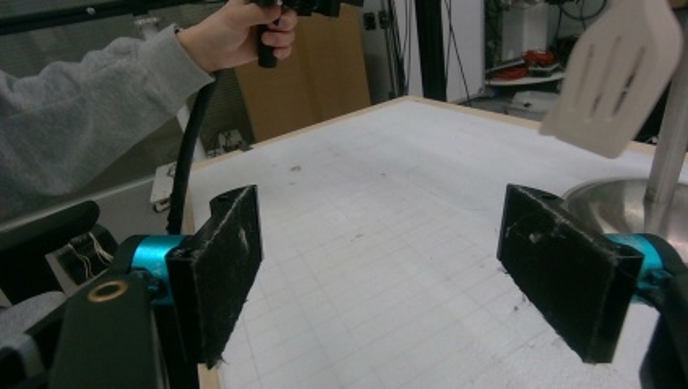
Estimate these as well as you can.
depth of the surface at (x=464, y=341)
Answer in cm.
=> 24.2 cm
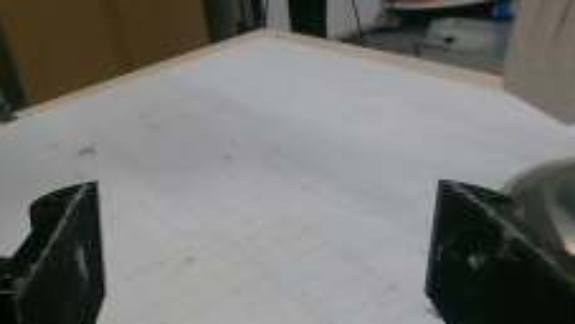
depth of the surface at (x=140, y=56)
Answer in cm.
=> 203.0 cm
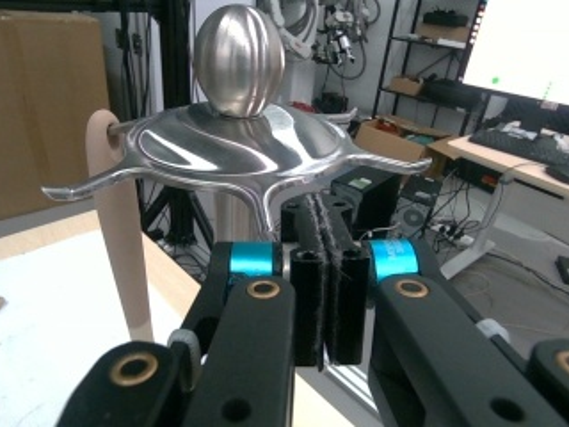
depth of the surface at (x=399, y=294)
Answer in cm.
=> 6.8 cm
